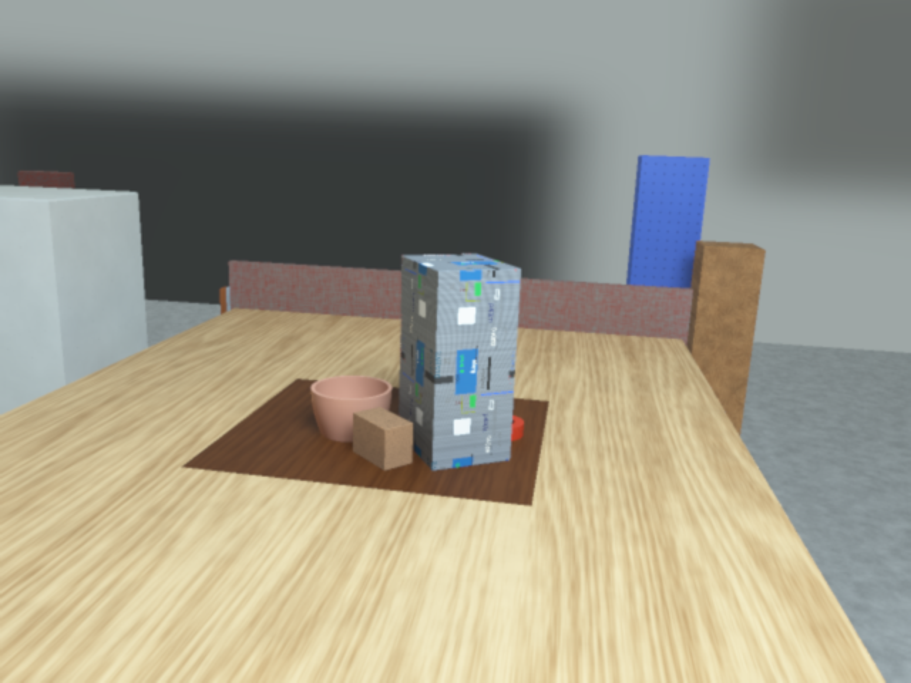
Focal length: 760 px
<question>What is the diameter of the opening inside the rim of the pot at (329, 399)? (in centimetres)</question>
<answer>Around 10.2 cm.</answer>
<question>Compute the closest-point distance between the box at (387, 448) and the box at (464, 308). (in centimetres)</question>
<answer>Around 1.6 cm.</answer>
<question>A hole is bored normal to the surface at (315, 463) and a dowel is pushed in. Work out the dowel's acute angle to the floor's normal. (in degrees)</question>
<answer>Around 0°.</answer>
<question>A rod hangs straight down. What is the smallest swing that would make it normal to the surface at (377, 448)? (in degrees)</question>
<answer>Around 90°.</answer>
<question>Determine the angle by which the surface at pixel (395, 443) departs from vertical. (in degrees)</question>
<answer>Around 0°.</answer>
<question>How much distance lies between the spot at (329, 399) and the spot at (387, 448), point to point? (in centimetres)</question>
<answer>Around 12.2 cm.</answer>
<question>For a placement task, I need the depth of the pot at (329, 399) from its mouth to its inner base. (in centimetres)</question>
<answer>Around 6.0 cm.</answer>
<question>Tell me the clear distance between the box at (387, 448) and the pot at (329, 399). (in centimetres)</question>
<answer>Around 1.2 cm.</answer>
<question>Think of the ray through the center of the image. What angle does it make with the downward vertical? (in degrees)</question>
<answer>Around 76°.</answer>
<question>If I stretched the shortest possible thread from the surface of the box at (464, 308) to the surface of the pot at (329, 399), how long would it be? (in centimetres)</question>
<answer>Around 1.1 cm.</answer>
